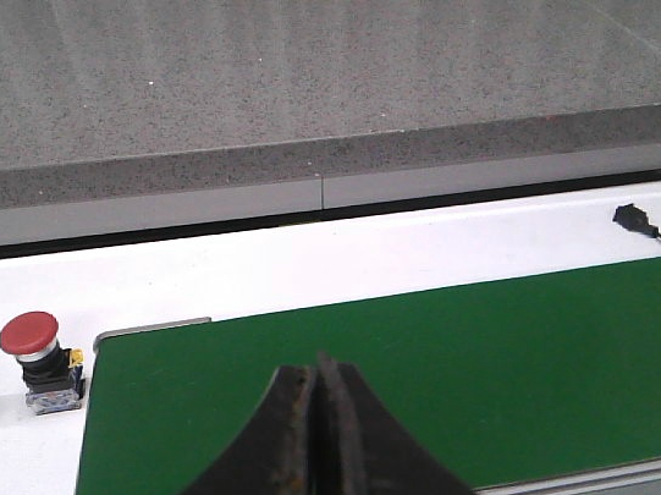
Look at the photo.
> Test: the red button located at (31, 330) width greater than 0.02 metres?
Yes
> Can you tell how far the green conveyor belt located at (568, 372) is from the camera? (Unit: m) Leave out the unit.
0.369
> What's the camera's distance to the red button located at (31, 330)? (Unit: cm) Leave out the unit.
40.9
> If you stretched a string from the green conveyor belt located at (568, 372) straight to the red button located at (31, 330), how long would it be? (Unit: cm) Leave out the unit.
35.1
